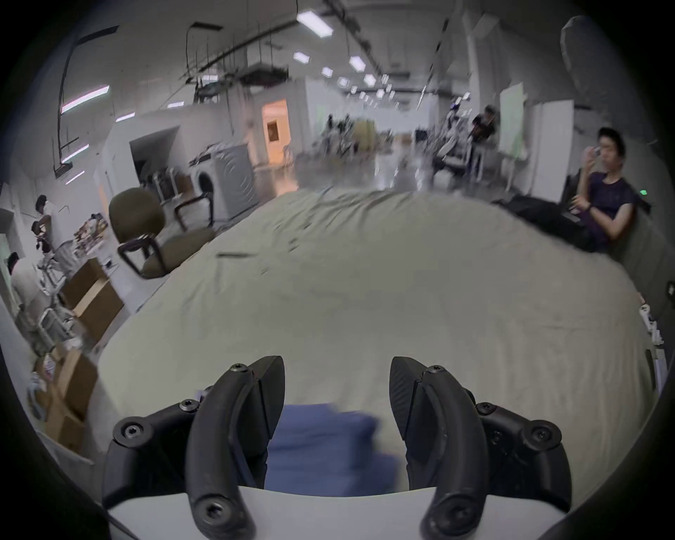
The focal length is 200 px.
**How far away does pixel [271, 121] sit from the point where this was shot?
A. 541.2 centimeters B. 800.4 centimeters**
A

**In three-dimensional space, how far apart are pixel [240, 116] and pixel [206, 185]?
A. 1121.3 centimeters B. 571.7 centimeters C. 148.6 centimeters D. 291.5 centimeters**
B

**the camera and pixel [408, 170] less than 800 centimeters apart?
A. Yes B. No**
A

